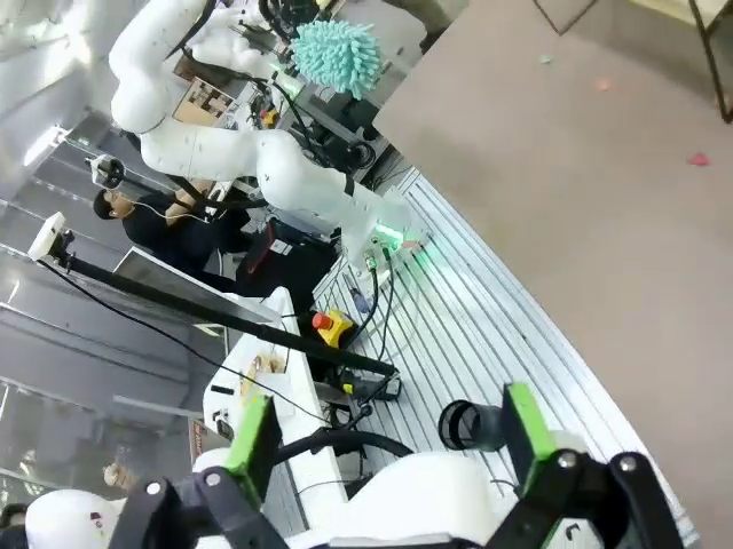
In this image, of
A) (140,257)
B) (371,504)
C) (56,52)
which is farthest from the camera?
(56,52)

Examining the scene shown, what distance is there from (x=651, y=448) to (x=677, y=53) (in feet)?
1.849

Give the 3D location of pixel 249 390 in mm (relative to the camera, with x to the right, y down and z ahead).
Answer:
(-321, 294, 1068)

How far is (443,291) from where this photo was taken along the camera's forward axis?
2.813 feet

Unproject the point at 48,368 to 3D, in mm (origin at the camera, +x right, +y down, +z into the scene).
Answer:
(-2724, 738, 2731)

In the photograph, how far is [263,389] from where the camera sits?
1.019 m

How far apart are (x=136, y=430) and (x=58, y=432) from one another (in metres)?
0.735

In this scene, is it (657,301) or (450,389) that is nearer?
(657,301)

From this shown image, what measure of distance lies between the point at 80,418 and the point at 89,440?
208 millimetres

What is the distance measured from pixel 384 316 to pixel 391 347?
0.272ft

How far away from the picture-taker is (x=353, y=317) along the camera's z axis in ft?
3.426

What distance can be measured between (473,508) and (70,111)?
18.288 feet

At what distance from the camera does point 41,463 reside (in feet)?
7.450

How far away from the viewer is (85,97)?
4037 millimetres

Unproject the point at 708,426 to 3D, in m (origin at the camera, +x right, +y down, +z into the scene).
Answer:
(0.356, 0.150, 0.305)

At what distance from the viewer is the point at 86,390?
2.909m

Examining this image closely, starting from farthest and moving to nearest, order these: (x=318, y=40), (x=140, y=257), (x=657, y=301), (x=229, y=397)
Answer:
(x=229, y=397) > (x=140, y=257) > (x=318, y=40) > (x=657, y=301)

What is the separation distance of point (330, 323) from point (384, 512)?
76.3 cm

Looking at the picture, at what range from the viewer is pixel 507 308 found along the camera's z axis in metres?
0.716

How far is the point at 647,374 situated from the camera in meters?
0.382

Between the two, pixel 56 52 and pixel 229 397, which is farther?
pixel 56 52

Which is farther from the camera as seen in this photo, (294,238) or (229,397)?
(294,238)

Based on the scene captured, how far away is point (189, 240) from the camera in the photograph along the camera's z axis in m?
2.544
